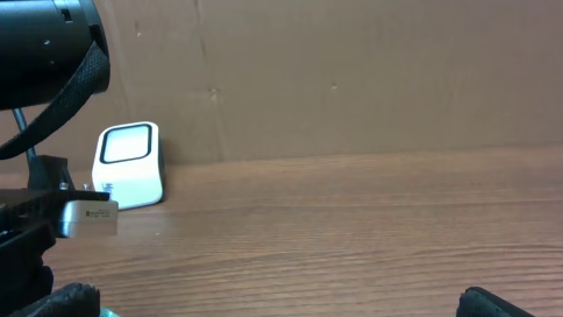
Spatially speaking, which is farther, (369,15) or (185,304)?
(369,15)

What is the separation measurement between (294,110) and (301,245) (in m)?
0.26

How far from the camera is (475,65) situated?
1.827ft

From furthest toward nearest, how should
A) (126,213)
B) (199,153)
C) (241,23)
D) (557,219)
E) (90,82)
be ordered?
(199,153), (241,23), (126,213), (557,219), (90,82)

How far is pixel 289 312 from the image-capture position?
0.33 m

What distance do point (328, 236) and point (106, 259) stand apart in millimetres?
255

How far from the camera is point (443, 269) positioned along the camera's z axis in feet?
1.19

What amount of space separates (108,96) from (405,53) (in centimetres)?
47.7

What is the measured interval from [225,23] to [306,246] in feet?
1.15

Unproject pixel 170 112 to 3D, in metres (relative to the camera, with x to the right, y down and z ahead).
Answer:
(-0.185, -0.076, 0.629)

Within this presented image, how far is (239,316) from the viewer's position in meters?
0.33

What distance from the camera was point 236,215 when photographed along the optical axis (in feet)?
1.61

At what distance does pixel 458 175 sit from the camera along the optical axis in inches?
20.89

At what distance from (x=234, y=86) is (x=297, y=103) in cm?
10.3

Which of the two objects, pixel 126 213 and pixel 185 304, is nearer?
pixel 185 304

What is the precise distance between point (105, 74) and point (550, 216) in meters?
0.47

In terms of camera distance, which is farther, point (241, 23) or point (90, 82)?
point (241, 23)

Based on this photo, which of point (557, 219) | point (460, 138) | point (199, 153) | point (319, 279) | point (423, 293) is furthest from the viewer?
point (199, 153)

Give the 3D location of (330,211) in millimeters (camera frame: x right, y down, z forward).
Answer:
(62, 67, 475)

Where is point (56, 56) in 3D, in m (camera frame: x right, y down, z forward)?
(-0.102, -0.046, 0.170)

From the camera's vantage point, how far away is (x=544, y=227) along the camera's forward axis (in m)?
0.41

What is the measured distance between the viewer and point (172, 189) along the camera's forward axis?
57.1 centimetres

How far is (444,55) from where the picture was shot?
0.55 meters
